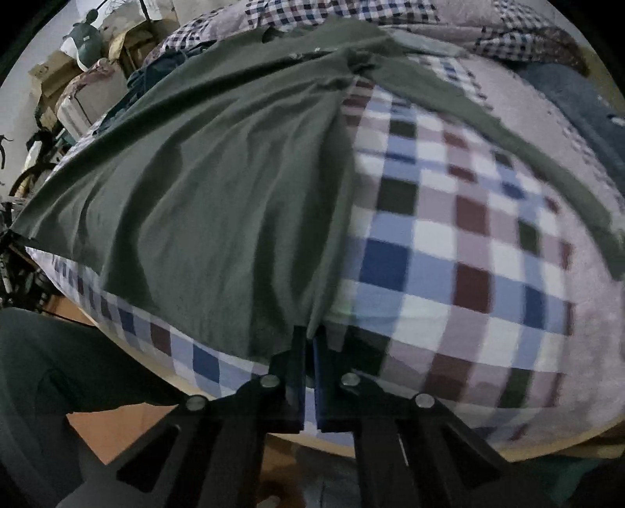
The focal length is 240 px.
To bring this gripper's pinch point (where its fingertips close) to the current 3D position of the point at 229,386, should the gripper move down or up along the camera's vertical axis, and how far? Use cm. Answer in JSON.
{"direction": "down", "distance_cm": 4.2}

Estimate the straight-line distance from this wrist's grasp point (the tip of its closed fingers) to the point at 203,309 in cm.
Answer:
6.4

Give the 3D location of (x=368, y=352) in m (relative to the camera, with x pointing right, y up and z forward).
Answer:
(0.030, -0.040, 0.112)

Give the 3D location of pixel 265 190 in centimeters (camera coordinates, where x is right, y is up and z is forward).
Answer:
(-2.6, 4.9, 13.8)

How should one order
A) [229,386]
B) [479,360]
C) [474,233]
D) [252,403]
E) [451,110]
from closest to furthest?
[252,403], [479,360], [474,233], [229,386], [451,110]

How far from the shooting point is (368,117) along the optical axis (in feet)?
0.583

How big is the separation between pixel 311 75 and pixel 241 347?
0.269m

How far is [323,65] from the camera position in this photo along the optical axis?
0.208 meters

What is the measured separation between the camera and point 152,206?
15.6 centimetres

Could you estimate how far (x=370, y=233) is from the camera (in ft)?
0.417

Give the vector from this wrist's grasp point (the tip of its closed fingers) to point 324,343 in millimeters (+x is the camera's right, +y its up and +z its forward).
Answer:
(6, 4, -25)

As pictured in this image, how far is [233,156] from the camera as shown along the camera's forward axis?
15.2 cm

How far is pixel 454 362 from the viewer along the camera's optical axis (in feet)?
0.323

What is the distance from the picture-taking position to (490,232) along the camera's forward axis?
113 mm

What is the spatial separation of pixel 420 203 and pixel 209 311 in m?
0.139

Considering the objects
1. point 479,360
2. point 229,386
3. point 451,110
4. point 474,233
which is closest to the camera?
point 479,360

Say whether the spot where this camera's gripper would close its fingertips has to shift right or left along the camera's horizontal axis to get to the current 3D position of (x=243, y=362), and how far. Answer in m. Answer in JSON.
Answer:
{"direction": "left", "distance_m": 0.041}

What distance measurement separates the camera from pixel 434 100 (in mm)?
211

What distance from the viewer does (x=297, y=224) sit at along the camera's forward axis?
0.413ft

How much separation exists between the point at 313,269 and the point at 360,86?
10.85 inches

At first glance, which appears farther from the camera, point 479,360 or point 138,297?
point 138,297

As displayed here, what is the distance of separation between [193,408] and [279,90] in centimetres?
24.6

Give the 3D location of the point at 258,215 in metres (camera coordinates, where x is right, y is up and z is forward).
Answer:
(-0.028, 0.032, 0.131)

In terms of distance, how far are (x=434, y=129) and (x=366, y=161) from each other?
0.301 ft

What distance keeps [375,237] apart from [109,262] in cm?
19.0

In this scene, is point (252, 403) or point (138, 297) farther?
point (138, 297)
